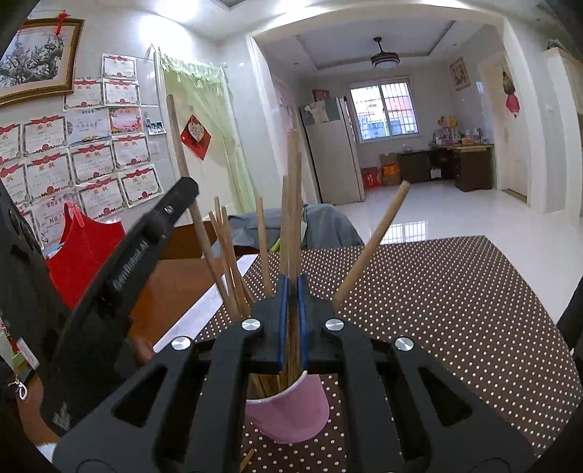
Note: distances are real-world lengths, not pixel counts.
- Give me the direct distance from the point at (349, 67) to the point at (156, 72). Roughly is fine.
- Estimated: 386 cm.
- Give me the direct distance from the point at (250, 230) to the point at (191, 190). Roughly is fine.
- Estimated: 62 cm.
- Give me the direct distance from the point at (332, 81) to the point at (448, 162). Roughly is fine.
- Estimated: 288 cm.
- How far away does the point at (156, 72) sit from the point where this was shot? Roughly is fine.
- 112 cm, roughly.
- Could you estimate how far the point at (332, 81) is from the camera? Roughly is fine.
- Estimated at 401 cm.
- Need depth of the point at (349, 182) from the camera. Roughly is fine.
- I'd estimate 353 cm.
